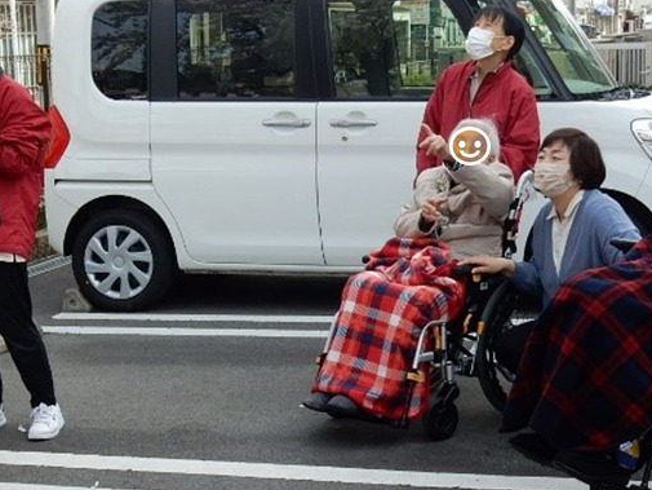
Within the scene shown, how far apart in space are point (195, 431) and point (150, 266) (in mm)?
2668

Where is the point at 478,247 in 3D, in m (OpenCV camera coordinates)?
(0.67, 0.01, 5.81)

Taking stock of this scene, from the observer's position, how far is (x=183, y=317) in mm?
8251

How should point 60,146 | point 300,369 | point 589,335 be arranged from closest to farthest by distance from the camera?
point 589,335
point 300,369
point 60,146

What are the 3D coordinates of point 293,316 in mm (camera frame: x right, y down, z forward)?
(-201, 442, 8197)

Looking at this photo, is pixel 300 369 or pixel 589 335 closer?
pixel 589 335

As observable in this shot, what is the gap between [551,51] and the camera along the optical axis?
312 inches

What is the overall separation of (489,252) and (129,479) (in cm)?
185

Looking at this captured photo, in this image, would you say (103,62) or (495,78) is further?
(103,62)

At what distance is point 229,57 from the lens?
814 cm

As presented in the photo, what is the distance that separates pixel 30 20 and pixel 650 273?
32.1 m

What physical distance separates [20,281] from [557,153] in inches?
89.8

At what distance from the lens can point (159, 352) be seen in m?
7.39

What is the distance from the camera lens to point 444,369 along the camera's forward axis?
5.60 m

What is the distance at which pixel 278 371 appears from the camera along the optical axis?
6889 mm

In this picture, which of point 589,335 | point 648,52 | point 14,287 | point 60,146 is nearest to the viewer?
point 589,335

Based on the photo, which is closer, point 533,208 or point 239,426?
point 239,426

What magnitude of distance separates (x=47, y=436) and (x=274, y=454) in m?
1.03

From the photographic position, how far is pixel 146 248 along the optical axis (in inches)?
330

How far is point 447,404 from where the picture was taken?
18.4 feet

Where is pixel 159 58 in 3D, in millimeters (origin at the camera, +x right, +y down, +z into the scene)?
(-1040, -1160, 8206)

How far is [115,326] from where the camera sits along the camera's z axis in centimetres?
805

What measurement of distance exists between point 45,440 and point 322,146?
2.90 metres
